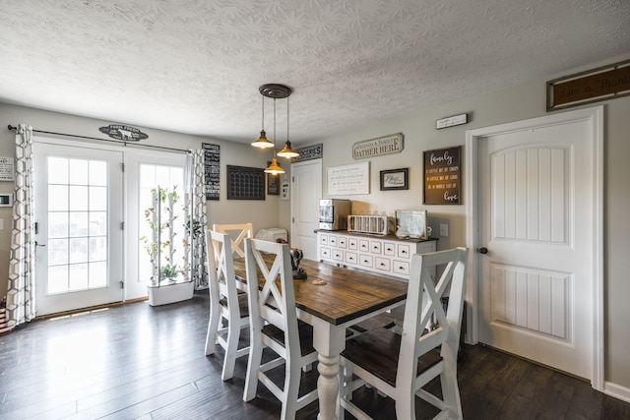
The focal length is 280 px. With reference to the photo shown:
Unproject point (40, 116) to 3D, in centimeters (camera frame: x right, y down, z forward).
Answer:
(-306, -104, 315)

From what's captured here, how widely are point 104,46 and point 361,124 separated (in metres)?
2.67

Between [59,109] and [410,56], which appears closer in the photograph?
[410,56]

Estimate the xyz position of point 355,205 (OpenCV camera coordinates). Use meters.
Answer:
(0.57, -0.07, 3.91)

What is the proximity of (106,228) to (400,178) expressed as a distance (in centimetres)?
372

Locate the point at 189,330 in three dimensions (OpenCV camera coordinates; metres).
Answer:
(-1.30, 1.26, 2.93)

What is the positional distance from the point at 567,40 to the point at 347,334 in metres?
2.55

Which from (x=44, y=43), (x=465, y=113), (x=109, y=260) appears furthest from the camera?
(x=109, y=260)

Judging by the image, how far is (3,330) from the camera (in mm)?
2824

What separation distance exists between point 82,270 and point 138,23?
3.16 meters

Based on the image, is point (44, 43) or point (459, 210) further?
point (459, 210)

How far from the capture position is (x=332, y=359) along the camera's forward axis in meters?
1.49

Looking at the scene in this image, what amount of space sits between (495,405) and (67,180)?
468cm

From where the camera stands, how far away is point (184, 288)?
3.83 m

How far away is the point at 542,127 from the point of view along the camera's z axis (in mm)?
2338

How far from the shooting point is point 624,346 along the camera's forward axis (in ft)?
6.42

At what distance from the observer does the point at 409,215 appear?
3.03 meters

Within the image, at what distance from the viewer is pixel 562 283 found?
226 centimetres

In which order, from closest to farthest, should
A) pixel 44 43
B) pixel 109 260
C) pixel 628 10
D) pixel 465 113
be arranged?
pixel 628 10
pixel 44 43
pixel 465 113
pixel 109 260

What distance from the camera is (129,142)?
3.71m

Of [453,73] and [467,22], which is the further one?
[453,73]

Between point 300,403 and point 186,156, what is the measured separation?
3.64 metres

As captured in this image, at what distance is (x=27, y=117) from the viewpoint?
3086mm
